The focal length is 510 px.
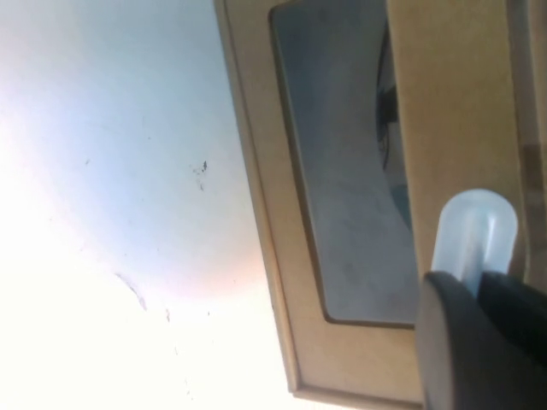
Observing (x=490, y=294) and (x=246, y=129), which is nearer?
(x=490, y=294)

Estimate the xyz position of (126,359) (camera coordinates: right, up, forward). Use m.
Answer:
(-0.062, -0.066, 0.229)

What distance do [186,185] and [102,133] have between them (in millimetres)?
56

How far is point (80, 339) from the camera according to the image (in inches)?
8.28

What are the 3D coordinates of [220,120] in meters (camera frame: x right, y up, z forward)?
(-0.027, 0.052, 0.295)

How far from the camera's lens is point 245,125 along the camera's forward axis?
12.27 inches

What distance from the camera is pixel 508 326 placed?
0.299ft

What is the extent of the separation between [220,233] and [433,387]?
0.627ft

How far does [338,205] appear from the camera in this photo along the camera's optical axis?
11.59 inches

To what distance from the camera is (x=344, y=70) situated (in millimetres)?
272

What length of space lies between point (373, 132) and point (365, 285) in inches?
3.48

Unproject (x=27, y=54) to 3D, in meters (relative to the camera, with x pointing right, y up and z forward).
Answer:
(-0.091, 0.060, 0.199)

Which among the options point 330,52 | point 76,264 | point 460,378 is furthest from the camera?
point 330,52

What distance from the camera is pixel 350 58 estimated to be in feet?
0.882

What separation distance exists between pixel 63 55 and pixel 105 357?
12.6 cm

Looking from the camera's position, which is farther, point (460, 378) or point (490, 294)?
point (490, 294)

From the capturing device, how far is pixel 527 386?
0.228 feet

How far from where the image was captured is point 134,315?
23.4 centimetres

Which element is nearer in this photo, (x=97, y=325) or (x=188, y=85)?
(x=97, y=325)

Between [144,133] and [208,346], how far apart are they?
0.381 feet

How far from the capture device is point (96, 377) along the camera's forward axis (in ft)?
0.707

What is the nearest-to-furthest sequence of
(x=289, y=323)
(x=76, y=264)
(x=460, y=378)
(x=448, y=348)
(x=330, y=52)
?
(x=460, y=378), (x=448, y=348), (x=76, y=264), (x=330, y=52), (x=289, y=323)
